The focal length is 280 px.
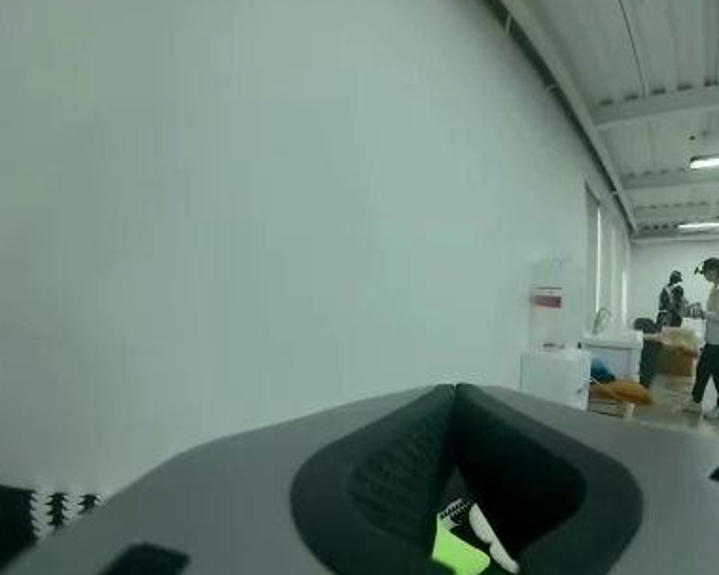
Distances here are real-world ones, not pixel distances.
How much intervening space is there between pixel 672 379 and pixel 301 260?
495.3 centimetres

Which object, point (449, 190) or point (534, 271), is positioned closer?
point (449, 190)

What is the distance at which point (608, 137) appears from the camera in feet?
6.69

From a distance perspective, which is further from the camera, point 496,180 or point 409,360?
point 496,180

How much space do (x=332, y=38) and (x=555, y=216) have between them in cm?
170.5

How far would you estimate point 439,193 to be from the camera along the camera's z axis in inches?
36.58

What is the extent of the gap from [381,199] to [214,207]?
0.43 m

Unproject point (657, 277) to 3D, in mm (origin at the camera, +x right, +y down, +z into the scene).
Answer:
(6128, 15, 3936)

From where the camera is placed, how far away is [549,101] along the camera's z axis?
155.5 cm

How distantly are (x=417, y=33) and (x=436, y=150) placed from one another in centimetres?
47.8

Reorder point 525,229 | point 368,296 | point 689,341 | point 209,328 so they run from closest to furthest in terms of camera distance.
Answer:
point 209,328 < point 368,296 < point 525,229 < point 689,341

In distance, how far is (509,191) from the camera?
1.20 metres

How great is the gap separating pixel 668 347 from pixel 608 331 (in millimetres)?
2047

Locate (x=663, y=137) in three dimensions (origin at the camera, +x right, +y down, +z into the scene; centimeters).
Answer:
(311.9, -155.8, 163.9)

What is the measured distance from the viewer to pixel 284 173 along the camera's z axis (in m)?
0.65

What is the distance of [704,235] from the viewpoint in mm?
3002

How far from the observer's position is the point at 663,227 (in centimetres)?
366.0

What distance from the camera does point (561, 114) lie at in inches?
67.23

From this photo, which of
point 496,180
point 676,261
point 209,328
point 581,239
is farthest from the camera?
point 676,261

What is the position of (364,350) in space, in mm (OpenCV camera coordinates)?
(10, 172, 798)

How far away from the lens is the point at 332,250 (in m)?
0.73

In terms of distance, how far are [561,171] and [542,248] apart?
2.583 ft
